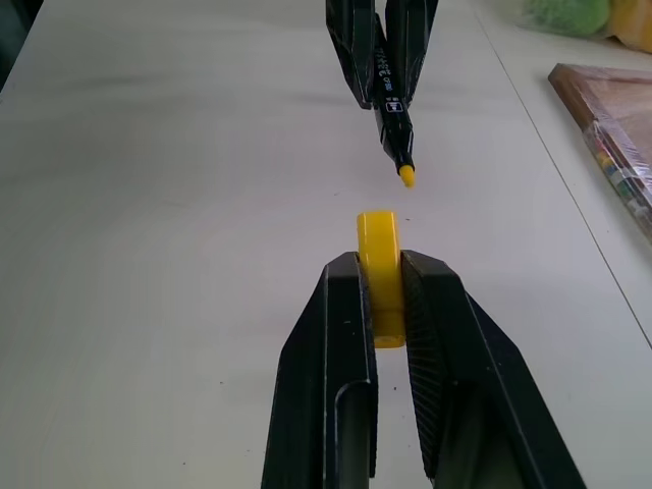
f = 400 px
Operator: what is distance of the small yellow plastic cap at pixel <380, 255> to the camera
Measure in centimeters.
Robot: 9.4 cm
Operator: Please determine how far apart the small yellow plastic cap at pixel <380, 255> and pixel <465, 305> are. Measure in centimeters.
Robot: 2.8 cm
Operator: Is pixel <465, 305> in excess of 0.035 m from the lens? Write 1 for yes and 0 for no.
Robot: 1
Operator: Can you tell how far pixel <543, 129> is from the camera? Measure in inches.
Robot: 13.7 in
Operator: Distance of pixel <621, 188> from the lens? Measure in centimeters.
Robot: 31.2 cm
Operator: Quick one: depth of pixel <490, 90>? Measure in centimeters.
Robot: 38.2 cm
